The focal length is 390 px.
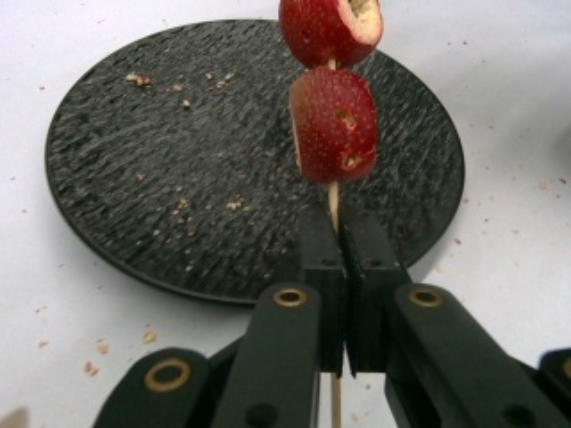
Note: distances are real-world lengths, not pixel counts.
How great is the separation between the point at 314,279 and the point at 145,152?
0.479ft

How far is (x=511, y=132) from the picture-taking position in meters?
0.25

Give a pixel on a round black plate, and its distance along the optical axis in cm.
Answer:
(182, 161), 19.6 cm

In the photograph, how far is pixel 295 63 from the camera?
252 mm

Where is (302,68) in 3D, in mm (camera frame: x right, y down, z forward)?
(11, -94, 250)

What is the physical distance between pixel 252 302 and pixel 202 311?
31 millimetres

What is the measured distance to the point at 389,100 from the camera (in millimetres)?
231

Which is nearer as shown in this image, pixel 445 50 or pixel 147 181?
pixel 147 181

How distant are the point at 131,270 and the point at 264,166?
0.09 m

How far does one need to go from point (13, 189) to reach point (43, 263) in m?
0.05

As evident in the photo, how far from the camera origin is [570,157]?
0.24 metres

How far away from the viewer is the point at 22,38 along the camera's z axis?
0.874ft

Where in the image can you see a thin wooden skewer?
[331,202]

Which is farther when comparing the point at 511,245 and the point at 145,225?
the point at 511,245

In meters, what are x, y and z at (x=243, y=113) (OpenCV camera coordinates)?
(-0.024, -0.058, 0.224)

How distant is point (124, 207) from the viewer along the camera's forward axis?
16.8 cm

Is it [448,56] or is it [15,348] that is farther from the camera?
[448,56]

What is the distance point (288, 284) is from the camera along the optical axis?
2.97 inches

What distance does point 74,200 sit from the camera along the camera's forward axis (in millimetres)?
162
